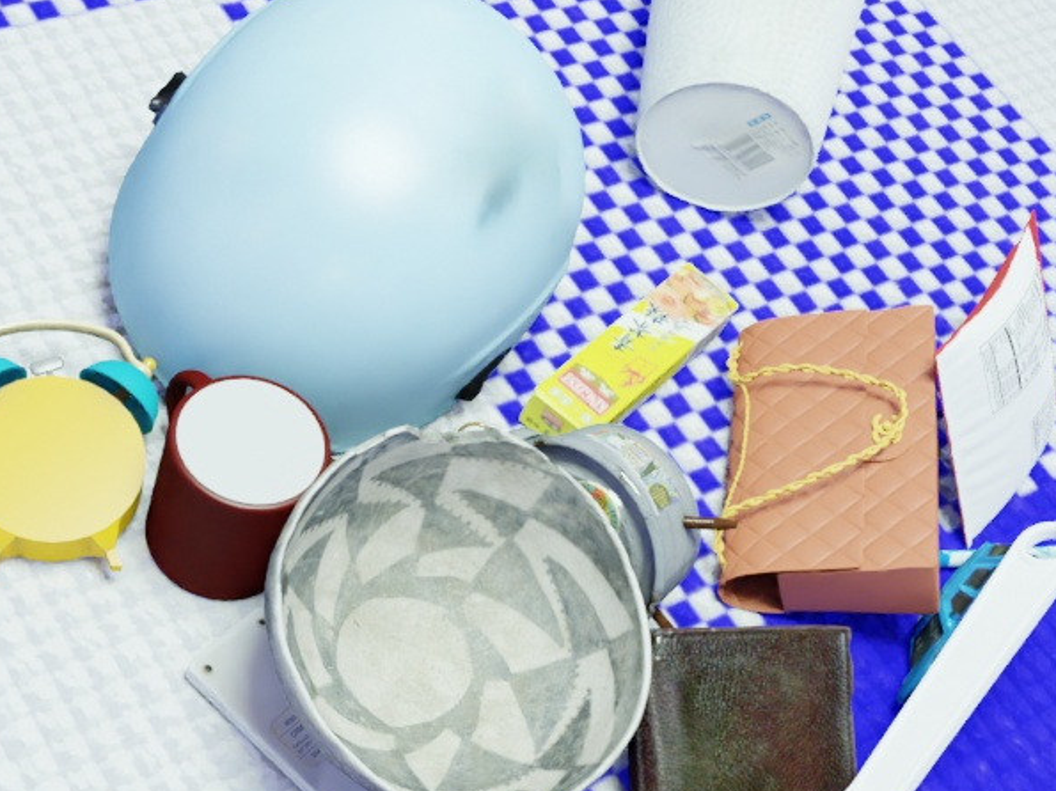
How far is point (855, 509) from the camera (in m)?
0.828
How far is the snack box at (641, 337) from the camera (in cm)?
89.1
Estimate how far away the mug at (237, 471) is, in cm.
75.6
